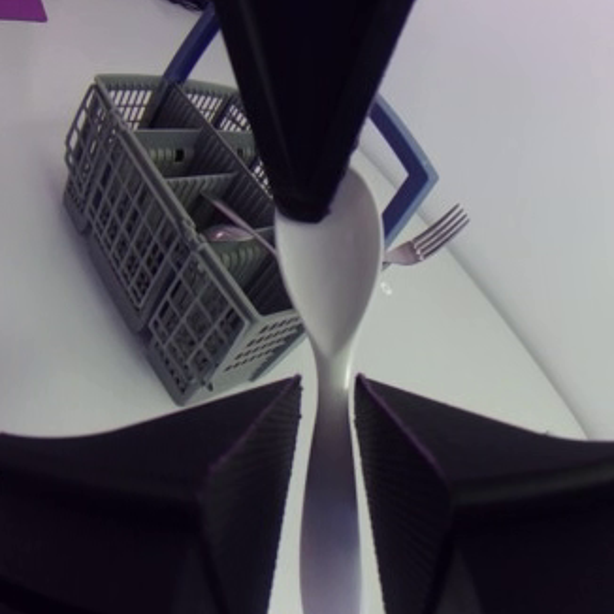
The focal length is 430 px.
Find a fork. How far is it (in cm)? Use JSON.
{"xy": [407, 255], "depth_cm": 31.5}
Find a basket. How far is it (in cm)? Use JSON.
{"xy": [159, 138], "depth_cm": 27.4}
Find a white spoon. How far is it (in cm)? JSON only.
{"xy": [332, 249], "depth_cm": 10.4}
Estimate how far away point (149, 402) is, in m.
0.259
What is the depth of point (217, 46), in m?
0.757
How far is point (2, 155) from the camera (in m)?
0.291
